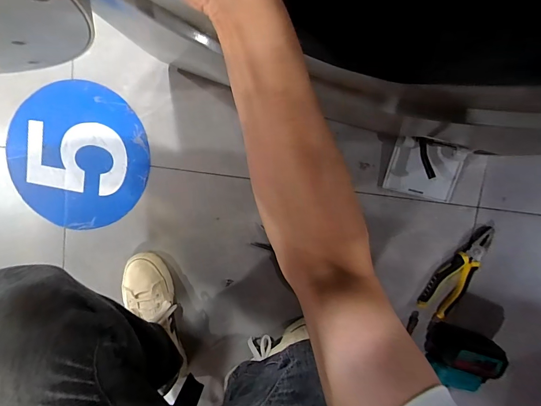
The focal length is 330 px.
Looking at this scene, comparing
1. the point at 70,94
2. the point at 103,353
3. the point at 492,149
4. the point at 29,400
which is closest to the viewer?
the point at 29,400

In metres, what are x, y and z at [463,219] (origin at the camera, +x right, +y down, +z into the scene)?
(0.367, 0.031, 0.628)

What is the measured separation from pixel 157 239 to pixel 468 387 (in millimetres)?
617

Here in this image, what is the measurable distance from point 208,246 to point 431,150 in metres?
0.472

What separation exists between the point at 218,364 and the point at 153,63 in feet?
2.043

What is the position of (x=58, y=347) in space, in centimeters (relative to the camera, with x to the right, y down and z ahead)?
(-18.8, 12.7, 29.1)

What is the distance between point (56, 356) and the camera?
0.291 m

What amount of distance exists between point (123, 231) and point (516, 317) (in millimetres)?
756

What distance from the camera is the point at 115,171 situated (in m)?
0.678

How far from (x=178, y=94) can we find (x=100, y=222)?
0.313 m

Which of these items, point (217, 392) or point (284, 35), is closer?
point (284, 35)

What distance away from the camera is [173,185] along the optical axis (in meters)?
0.676

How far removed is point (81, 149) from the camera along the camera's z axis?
68.1 centimetres

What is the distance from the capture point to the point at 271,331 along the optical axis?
661 mm

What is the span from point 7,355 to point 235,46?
0.977 ft

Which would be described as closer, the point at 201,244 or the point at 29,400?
the point at 29,400

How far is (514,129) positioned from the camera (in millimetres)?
395

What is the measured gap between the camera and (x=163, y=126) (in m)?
0.660

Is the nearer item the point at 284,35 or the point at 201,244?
the point at 284,35

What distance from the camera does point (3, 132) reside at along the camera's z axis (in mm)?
705

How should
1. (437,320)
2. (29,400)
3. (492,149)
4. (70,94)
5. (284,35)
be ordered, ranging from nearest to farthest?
(284,35), (29,400), (492,149), (437,320), (70,94)

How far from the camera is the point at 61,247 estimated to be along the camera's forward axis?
27.60 inches

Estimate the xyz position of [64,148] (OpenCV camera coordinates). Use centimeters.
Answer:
(-42.5, -11.2, 68.1)
